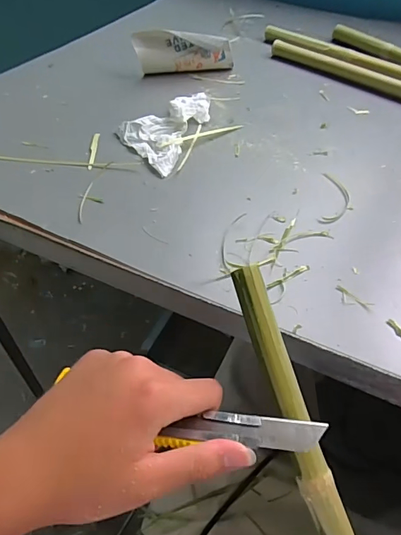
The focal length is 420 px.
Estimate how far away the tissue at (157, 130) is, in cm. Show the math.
Edges: (203, 92), (144, 159)
Actual span ≈ 9.3 cm
Span in the image = sqrt((203 - 144)^2 + (159 - 92)^2) = 89 px
Depth = focal length * actual span / span in the image = 420 * 9.3 / 89 = 43.9 cm
